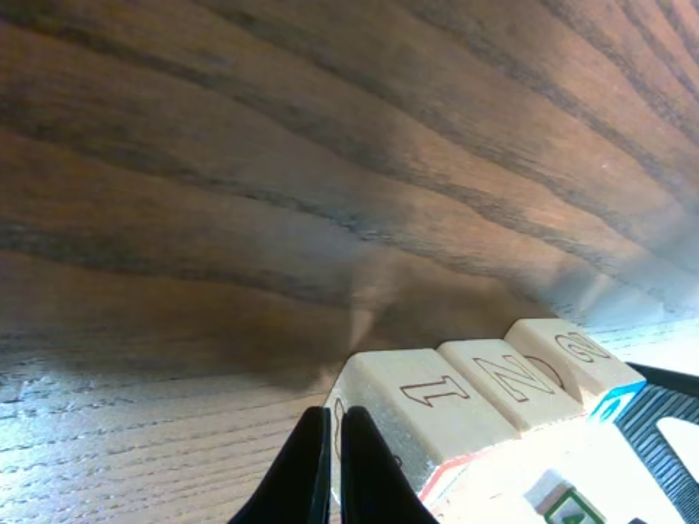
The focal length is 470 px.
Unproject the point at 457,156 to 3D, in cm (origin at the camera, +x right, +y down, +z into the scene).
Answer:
(2.0, -2.0, 9.0)

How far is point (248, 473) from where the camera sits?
4.25 inches

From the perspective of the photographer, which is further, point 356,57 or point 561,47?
point 561,47

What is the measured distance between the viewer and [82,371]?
69 mm

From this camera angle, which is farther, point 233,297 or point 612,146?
point 612,146

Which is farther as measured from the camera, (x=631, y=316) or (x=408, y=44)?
(x=631, y=316)

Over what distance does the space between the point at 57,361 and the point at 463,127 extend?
0.251ft

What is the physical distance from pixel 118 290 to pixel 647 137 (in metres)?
0.132

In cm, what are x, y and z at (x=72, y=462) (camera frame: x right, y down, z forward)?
(-4.7, 3.4, 7.7)

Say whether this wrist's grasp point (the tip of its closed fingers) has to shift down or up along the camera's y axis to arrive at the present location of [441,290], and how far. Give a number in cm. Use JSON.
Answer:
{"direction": "up", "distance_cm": 2.7}

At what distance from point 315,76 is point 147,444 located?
0.070 meters

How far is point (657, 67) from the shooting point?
111mm

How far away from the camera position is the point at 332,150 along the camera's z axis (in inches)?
2.89

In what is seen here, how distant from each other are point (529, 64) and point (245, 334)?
71 millimetres

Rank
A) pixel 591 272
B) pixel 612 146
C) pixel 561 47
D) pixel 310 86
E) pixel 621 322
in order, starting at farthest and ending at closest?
pixel 621 322, pixel 591 272, pixel 612 146, pixel 561 47, pixel 310 86

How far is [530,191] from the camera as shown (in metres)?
0.110

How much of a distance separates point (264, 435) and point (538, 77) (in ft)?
0.303

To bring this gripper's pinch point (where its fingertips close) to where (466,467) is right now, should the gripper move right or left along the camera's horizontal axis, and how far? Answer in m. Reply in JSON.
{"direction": "right", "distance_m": 0.027}

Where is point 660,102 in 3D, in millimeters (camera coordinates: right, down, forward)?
(78, -40, 121)

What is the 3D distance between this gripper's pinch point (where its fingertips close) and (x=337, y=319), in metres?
0.022

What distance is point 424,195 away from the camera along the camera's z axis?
9.1cm

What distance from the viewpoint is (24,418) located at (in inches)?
2.68

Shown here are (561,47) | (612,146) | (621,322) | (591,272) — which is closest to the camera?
(561,47)

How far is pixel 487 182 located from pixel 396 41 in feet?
0.131

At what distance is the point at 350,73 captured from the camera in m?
0.068

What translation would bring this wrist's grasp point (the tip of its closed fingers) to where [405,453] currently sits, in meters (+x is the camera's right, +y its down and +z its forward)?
(0.015, 0.002, -0.006)

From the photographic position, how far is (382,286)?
0.098m
